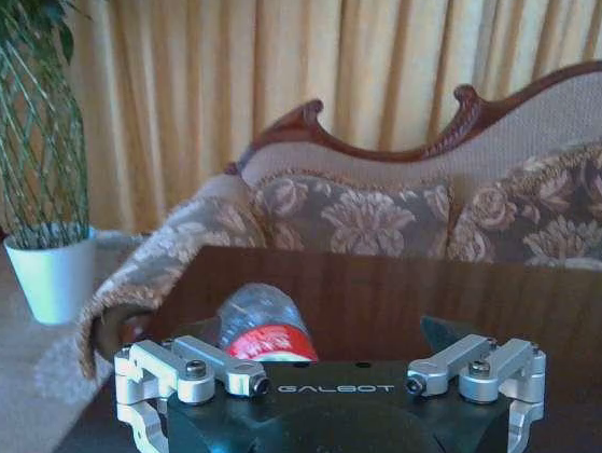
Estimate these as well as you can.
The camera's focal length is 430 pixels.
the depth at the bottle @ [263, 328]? Around 0.28 m
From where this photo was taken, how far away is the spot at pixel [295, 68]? Around 2.08 m
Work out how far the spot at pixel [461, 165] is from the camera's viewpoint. Around 1.60 m
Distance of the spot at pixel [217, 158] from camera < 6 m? Yep
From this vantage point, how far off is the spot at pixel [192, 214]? Around 1.27 m
